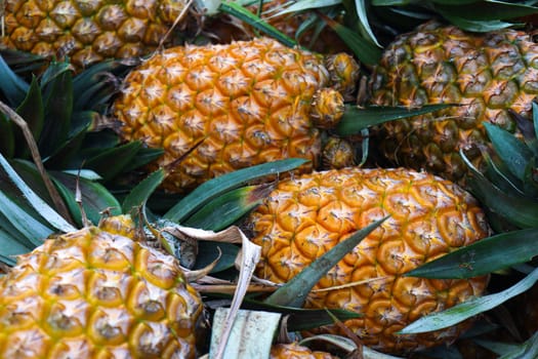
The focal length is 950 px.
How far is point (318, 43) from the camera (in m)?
0.770
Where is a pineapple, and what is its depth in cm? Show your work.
Pixel: (230, 106)
Opposite edges: (119, 120), (348, 89)
Apparent span = sqrt((348 - 119)**2 + (120 - 89)**2) = 231 px
Physical span ~ 16.6 cm
Depth = focal length * physical span / apparent span = 950 * 16.6 / 231 = 68.3 cm
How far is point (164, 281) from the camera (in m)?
0.521
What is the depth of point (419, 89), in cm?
67.4
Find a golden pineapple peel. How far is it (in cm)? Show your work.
Pixel: (377, 253)
Opposite edges: (254, 212), (486, 280)
Apparent span = sqrt((486 - 254)**2 + (280 - 212)**2) = 242 px
Physical span ~ 15.5 cm
Depth = focal length * physical span / apparent span = 950 * 15.5 / 242 = 60.8 cm
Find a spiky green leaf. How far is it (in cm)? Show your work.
Pixel: (228, 186)
Opposite edges: (163, 215), (304, 159)
Apparent span = sqrt((304 - 163)**2 + (215 - 159)**2) = 152 px
Physical span ~ 9.9 cm
Depth = focal length * physical span / apparent span = 950 * 9.9 / 152 = 61.9 cm
